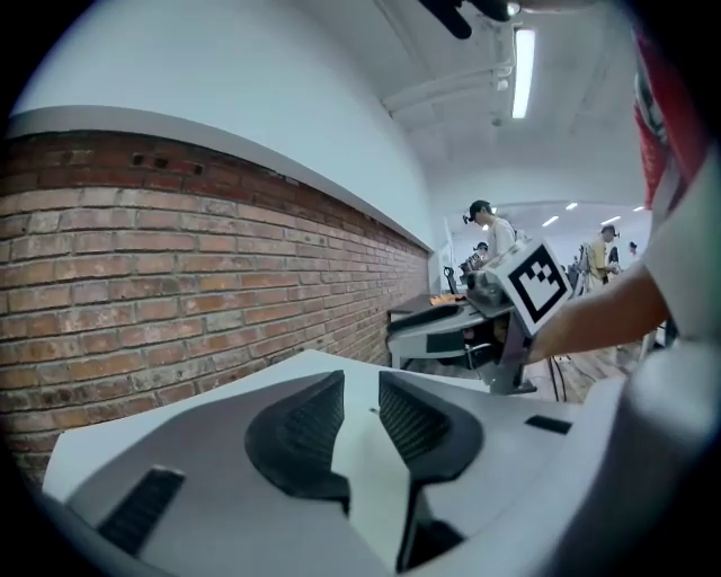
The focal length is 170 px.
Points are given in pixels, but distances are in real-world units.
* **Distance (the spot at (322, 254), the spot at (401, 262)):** 1.14 metres
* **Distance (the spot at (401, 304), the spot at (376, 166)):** 1.19 metres
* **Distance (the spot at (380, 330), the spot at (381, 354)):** 0.21 metres
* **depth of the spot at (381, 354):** 1.32 metres
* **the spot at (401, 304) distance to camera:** 1.60 metres
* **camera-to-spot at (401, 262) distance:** 1.75 metres
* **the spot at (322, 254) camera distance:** 0.80 metres
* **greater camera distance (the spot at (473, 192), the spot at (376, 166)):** The spot at (473, 192)
